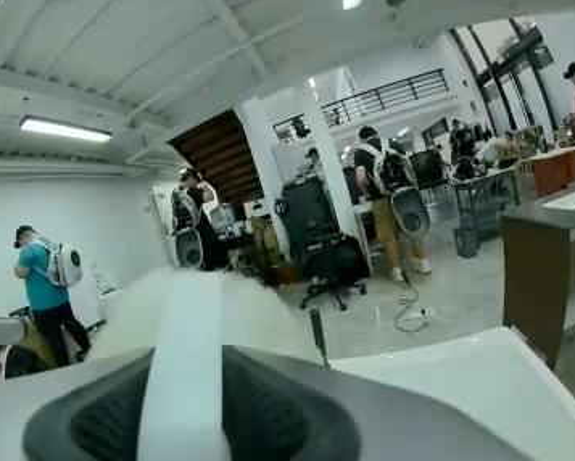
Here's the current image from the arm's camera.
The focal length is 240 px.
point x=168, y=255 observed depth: 15.0 feet.
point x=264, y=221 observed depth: 12.1 feet.
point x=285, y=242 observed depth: 11.2 feet.
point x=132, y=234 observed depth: 12.1 feet.
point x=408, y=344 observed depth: 5.0 feet.
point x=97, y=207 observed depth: 9.9 feet.
